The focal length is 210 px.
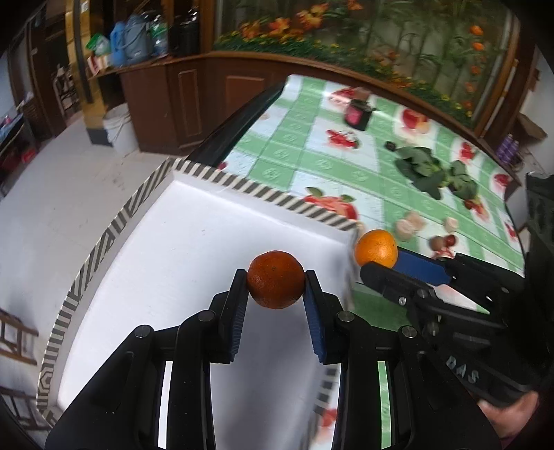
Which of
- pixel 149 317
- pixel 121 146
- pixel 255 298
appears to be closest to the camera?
pixel 255 298

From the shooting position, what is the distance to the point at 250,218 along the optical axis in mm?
226

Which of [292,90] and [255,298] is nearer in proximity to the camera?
[255,298]

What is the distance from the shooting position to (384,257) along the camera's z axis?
134 mm

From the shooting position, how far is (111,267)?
0.16 metres

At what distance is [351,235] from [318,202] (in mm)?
69

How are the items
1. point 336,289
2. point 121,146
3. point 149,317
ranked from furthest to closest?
point 121,146
point 336,289
point 149,317

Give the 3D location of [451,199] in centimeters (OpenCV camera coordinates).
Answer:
(35.8, -5.4, 32.0)

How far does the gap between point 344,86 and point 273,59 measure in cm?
70.7

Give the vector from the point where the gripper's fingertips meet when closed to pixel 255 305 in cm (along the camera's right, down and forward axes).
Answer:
(-1.6, 3.4, 4.6)

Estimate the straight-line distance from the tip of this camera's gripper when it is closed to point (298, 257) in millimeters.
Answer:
83

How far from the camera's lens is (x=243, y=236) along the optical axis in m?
0.21

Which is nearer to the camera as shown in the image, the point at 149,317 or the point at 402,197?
the point at 149,317

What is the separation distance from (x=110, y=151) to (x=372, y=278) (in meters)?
2.10

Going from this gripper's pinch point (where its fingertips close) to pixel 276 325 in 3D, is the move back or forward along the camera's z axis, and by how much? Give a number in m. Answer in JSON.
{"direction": "forward", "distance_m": 0.039}

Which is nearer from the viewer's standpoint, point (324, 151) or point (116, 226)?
point (116, 226)

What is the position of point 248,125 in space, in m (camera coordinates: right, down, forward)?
(-0.046, -0.175, 0.340)

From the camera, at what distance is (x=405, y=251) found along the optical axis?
0.14 metres

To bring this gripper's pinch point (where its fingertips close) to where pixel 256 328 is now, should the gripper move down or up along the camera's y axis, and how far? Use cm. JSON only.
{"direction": "down", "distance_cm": 5.1}

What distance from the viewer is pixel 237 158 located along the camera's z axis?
0.957 ft

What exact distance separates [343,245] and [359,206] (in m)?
0.08

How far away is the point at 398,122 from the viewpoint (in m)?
0.43

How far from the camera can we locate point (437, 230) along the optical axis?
26.5cm

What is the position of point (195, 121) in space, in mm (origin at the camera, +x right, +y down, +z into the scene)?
(-541, -715, 1258)

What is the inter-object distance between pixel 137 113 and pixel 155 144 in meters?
0.28

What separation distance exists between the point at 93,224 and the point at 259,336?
143.5 centimetres

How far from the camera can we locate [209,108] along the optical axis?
4.002 feet
